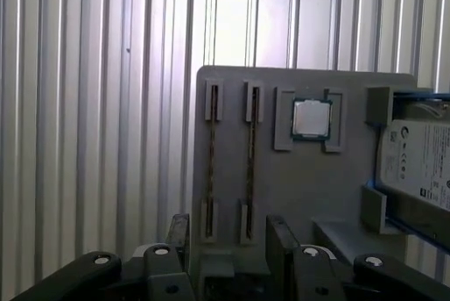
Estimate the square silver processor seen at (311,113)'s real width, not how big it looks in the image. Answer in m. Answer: 0.033 m
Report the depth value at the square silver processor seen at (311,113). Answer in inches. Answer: 12.3 in
